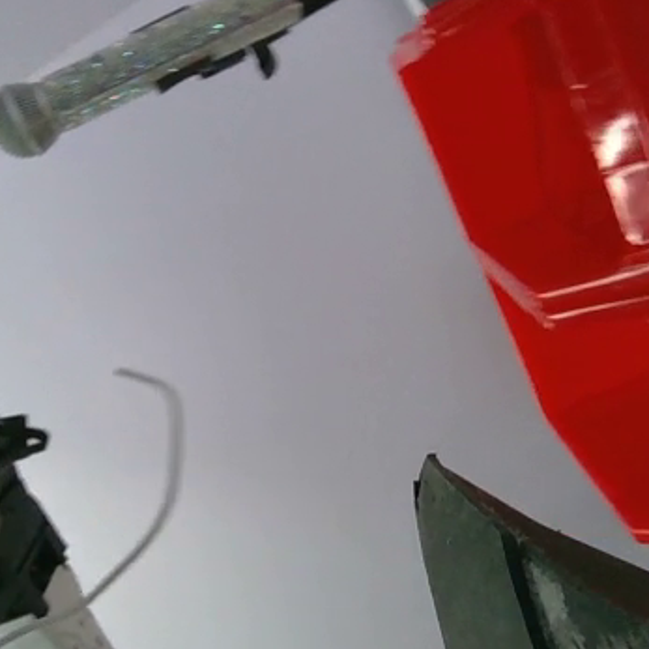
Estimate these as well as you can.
(1) camera to the mic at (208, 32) distance pls
No need to be exact.
Solution: roughly 20 inches
(2) aim check on the mic, tolerance 2 inches
True or false?
Solution: false
